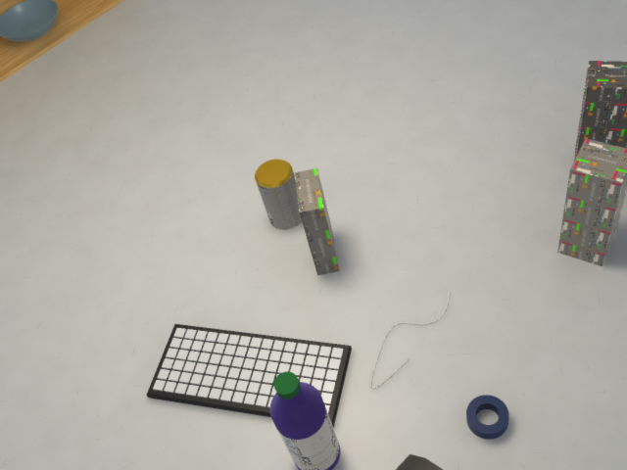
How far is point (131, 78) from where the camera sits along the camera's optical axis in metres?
1.66

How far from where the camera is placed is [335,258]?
46.41 inches

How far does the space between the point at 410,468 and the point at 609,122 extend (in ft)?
2.84

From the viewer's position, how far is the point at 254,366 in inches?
43.54

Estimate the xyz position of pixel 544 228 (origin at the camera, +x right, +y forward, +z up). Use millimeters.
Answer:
(385, 1191, 11)

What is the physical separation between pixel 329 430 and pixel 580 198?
49.1 cm

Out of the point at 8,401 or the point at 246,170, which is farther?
the point at 246,170

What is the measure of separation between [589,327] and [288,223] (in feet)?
1.72

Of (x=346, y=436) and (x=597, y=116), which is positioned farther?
(x=597, y=116)

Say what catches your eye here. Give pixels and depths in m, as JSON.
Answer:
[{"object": "bottle", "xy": [304, 424], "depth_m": 0.876}, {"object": "can", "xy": [278, 193], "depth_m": 1.207}]

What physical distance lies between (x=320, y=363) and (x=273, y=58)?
800mm

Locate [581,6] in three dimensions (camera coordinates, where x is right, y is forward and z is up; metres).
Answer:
(0.577, 1.536, 0.493)

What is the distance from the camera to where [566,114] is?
52.96 inches

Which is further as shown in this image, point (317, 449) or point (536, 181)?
point (536, 181)

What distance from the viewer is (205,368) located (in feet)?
3.66

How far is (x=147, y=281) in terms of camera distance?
4.159 feet

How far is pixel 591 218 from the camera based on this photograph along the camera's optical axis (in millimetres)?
1058

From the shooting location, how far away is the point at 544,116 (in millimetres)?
1352
